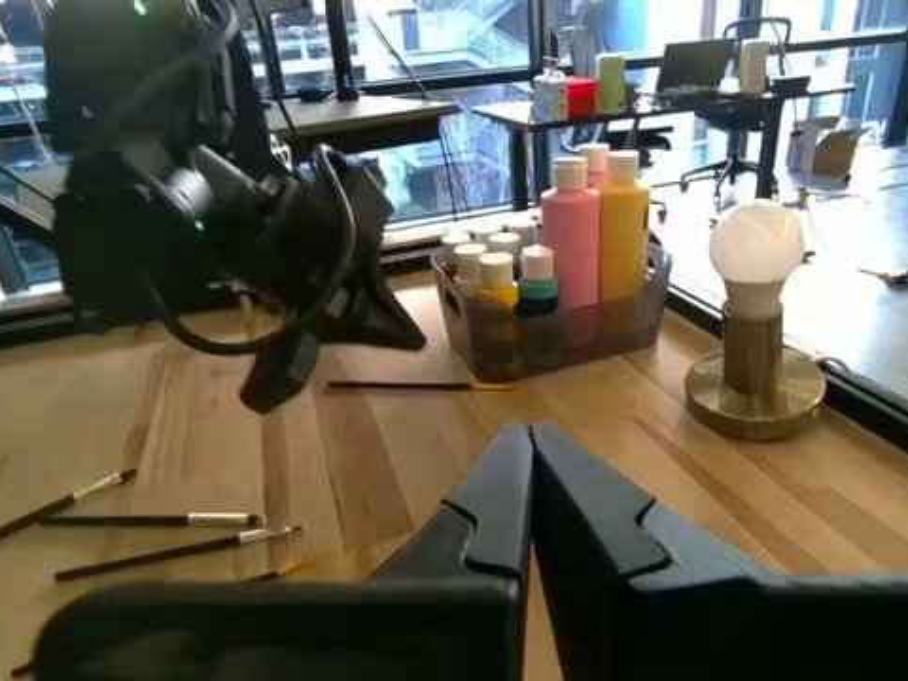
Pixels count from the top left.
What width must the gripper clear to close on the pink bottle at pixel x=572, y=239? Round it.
2 inches
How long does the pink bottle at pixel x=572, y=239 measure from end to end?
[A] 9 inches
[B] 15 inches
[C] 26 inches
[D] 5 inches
D
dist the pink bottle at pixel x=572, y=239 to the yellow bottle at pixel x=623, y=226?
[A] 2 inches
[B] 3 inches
A
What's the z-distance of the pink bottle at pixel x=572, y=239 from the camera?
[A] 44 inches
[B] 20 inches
B
